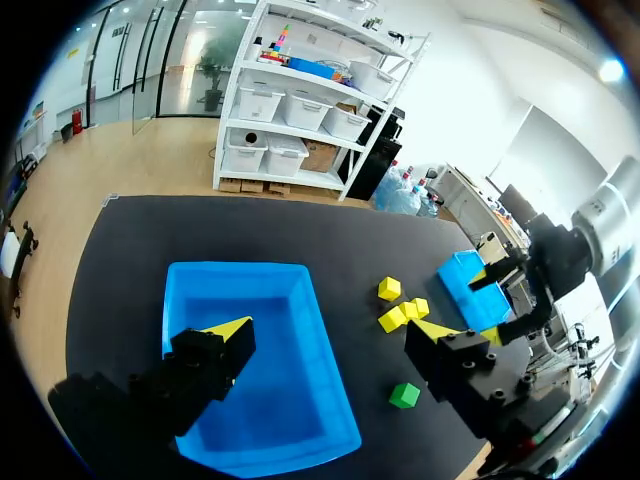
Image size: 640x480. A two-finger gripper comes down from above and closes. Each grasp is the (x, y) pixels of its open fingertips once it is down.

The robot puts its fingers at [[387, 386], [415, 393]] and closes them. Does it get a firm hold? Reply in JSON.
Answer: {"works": true}

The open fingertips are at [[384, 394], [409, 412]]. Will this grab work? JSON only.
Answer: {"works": true}

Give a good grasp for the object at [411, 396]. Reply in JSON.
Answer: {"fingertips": [[383, 386], [417, 400]]}

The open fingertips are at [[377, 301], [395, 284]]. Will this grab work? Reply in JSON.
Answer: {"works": true}

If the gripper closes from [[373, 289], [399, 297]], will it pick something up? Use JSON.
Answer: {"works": true}

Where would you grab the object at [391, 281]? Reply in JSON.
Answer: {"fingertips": [[381, 278], [389, 304]]}

